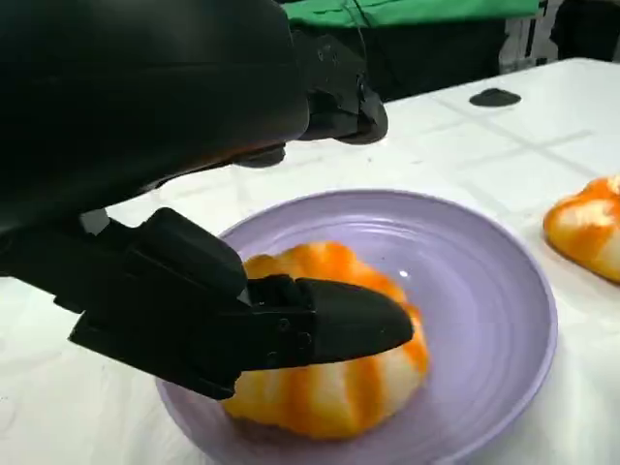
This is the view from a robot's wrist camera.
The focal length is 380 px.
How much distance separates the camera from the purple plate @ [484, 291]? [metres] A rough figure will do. 0.22 metres.
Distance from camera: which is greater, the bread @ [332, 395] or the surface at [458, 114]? The surface at [458, 114].
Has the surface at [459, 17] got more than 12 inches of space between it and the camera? Yes.
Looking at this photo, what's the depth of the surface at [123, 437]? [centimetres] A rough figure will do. 18 centimetres.
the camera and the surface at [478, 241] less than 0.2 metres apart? No.
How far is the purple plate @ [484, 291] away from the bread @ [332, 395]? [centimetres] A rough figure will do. 11 centimetres.
